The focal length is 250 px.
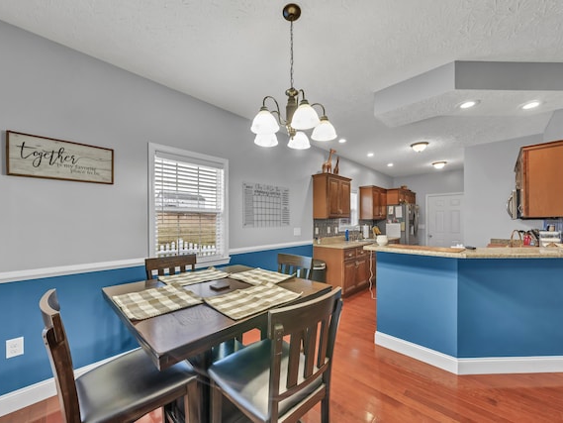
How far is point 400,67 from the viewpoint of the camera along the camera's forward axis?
7.19ft

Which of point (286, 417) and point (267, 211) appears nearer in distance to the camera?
point (286, 417)

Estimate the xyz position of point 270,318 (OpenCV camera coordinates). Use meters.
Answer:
(-0.04, 0.40, 0.92)

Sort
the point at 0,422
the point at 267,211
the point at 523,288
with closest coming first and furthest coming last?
1. the point at 0,422
2. the point at 523,288
3. the point at 267,211

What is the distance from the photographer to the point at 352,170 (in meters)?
5.63

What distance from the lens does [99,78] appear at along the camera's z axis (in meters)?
2.13

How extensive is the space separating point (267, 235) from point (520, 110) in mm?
3189

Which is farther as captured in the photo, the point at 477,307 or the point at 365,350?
the point at 365,350

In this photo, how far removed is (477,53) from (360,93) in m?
1.00

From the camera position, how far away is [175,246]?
2.63m

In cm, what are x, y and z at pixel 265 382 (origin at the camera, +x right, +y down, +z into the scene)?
(-7, 83, 119)

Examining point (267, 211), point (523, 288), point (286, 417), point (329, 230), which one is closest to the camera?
point (286, 417)

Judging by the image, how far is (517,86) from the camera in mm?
2109

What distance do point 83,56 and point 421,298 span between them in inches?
142

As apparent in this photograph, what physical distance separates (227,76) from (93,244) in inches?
74.6

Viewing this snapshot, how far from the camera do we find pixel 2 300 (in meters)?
1.71

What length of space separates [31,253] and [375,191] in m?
5.90

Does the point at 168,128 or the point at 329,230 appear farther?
the point at 329,230

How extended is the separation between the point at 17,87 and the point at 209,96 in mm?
1490

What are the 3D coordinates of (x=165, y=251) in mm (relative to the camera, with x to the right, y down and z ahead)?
(-1187, 406, 2553)

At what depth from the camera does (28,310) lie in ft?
5.89

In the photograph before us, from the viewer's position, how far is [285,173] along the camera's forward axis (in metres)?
3.88

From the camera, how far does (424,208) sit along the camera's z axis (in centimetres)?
699
